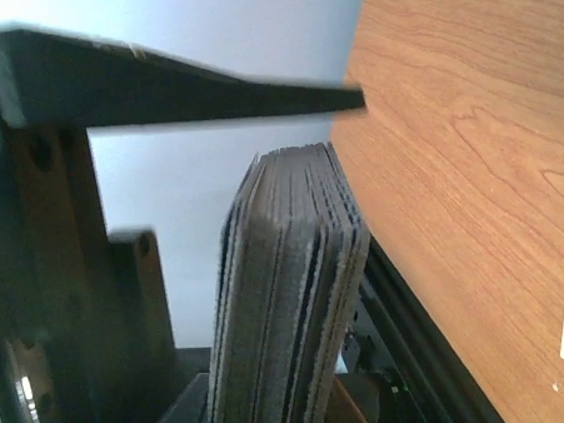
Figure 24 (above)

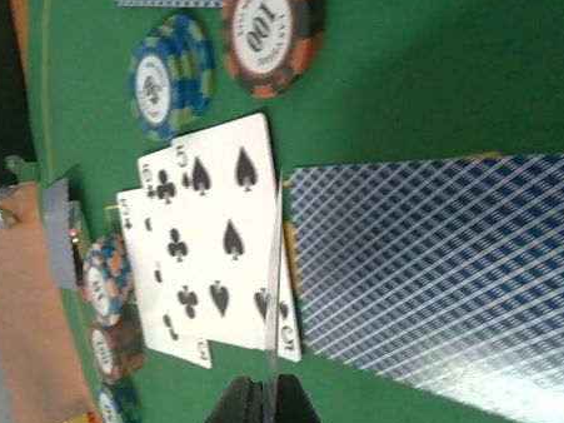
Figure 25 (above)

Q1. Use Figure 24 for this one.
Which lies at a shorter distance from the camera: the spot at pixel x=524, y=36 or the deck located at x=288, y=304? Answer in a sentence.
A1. Out of the spot at pixel x=524, y=36 and the deck located at x=288, y=304, closest to the camera is the deck located at x=288, y=304.

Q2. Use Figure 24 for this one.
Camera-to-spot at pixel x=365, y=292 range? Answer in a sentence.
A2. From where the picture was taken, the spot at pixel x=365, y=292 is about 16.7 inches away.

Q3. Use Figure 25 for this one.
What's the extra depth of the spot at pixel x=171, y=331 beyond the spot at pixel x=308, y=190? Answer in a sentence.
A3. Measured from the camera, the spot at pixel x=171, y=331 sits behind the spot at pixel x=308, y=190 by 3.4 inches.

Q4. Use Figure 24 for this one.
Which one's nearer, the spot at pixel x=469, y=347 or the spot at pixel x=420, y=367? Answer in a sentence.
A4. From the camera's viewpoint, the closer of the spot at pixel x=469, y=347 and the spot at pixel x=420, y=367 is the spot at pixel x=469, y=347.

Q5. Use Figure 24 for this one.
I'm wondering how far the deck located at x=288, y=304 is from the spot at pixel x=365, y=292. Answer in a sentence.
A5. The straight-line distance between the spot at pixel x=365, y=292 and the deck located at x=288, y=304 is 15.1 inches.

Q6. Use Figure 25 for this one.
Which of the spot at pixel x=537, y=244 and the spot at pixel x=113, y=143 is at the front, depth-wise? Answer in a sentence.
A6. Comparing how far the spot at pixel x=537, y=244 and the spot at pixel x=113, y=143 are from the camera, the nearer is the spot at pixel x=537, y=244.

